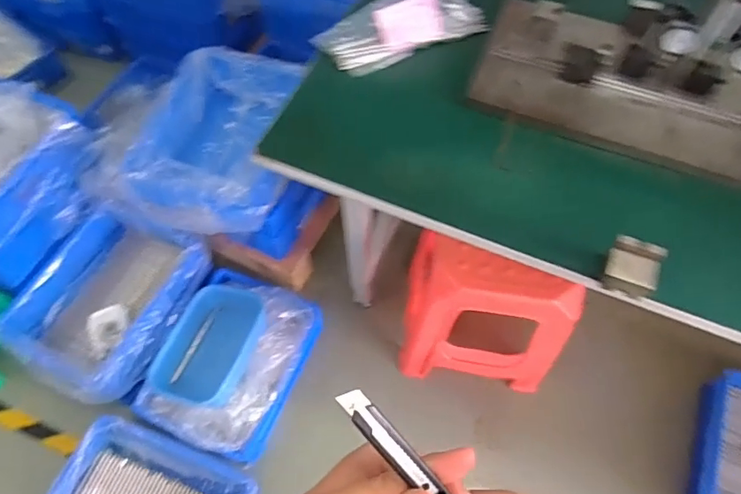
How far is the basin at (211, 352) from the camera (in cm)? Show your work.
Opposite edges: (237, 286), (181, 400)
Actual size ≈ 31.0 cm
Apparent size = √((237 - 181)² + (400 - 286)²) = 127 px
Focal length ≈ 520 px
Distance = focal length · actual size / apparent size = 520 · 31.0 / 127 = 126.9 cm
